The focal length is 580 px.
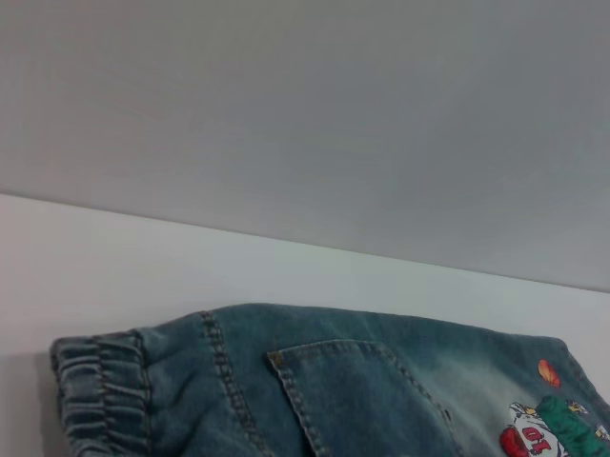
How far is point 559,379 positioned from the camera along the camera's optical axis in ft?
1.740

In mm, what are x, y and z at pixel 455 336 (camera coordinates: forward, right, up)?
(477, 127, -88)

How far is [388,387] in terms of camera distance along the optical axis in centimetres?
37.5

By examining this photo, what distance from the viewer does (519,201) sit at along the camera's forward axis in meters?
0.519

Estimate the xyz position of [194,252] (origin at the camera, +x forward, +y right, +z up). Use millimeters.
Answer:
(392, -70, -16)

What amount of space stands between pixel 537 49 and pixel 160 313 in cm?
28.9

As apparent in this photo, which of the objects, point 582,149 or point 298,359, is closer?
point 298,359

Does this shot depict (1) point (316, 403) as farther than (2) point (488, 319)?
No

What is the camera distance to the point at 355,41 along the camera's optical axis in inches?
13.18

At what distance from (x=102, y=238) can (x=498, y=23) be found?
10.77 inches

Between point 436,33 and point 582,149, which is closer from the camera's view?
point 436,33

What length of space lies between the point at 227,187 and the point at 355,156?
9.3 centimetres

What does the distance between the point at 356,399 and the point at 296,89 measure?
7.50 inches

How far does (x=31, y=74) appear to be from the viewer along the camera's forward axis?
0.986 feet

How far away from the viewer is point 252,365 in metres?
0.327

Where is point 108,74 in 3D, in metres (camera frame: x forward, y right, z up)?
(0.312, -0.102, 0.083)

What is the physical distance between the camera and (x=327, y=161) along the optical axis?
0.407 meters

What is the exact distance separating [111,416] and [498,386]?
1.040 ft

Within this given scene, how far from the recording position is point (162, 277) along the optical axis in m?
0.359

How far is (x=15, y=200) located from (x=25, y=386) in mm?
125

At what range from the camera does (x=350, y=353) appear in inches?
14.90
